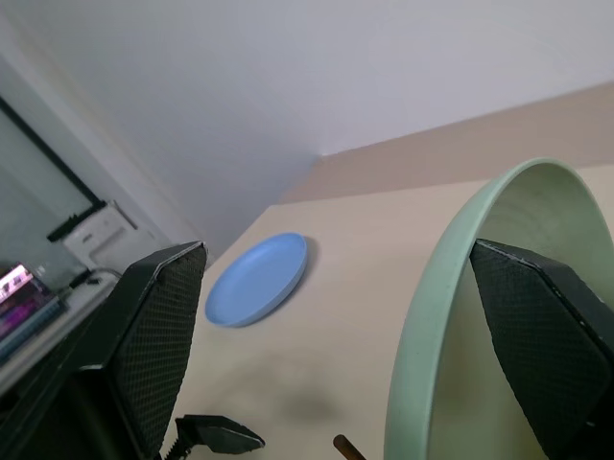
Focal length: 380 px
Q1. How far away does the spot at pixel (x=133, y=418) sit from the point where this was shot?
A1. Around 6.1 cm.

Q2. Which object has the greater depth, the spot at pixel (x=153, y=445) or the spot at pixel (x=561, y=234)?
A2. The spot at pixel (x=561, y=234).

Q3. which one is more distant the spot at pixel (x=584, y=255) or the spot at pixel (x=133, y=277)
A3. The spot at pixel (x=584, y=255).

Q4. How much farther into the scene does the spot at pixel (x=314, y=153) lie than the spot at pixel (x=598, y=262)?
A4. Around 75.9 cm.

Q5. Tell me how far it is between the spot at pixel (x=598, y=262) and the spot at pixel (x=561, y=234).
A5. Around 2.1 cm.

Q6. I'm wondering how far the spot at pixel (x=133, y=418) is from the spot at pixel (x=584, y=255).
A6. Around 17.4 cm.

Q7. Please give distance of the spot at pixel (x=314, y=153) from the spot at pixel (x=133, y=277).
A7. Around 86.7 cm.

